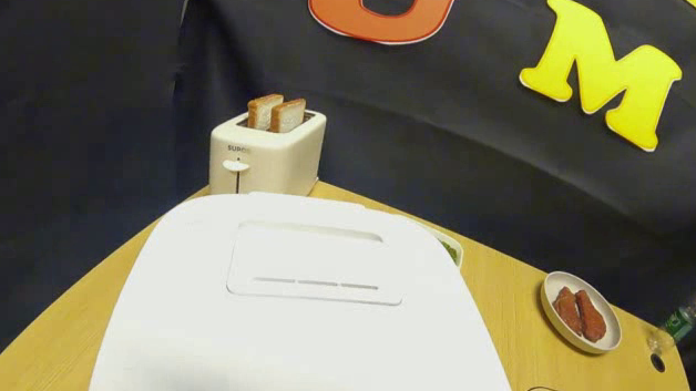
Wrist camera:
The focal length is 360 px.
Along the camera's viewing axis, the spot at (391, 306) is 19.9 cm out.
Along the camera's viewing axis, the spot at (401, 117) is 68.2 cm out.
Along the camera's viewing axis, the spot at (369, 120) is 69.4 cm out.
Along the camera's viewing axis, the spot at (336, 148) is 72.6 cm out.
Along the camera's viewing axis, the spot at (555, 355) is 40.5 cm out.
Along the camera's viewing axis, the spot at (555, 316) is 45.0 cm out.
